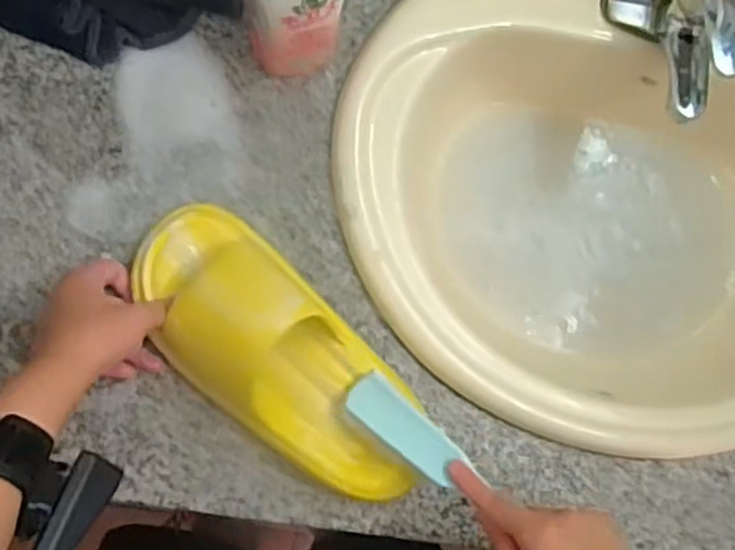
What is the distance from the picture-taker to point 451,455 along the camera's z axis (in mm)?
541

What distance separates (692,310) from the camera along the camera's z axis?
2.366ft

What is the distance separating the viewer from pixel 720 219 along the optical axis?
0.747 m

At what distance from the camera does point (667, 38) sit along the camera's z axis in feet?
2.049

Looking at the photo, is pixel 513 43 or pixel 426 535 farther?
pixel 513 43

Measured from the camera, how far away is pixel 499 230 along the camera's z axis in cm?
71.8

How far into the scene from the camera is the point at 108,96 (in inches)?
23.84

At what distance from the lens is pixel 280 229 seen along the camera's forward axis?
61.0cm

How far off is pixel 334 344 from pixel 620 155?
14.67 inches

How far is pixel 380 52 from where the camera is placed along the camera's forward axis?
0.625 m

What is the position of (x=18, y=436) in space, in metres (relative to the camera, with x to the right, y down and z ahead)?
(-0.189, 0.088, 0.419)

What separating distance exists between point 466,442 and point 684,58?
14.67 inches

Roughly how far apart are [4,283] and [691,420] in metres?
0.578

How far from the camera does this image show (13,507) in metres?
0.404

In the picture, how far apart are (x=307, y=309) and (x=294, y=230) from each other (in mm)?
102

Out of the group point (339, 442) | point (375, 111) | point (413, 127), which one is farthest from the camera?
point (413, 127)

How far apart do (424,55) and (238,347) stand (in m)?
0.298

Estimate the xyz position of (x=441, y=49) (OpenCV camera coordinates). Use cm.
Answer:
(6.6, -19.6, 64.9)

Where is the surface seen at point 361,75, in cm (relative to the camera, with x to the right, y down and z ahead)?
(-0.4, -16.5, 62.3)

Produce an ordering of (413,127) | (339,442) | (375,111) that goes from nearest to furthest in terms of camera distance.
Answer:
(339,442) < (375,111) < (413,127)

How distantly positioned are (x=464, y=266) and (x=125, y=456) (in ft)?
1.094

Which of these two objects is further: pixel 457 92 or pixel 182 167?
pixel 457 92

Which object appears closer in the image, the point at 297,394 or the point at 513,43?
the point at 297,394
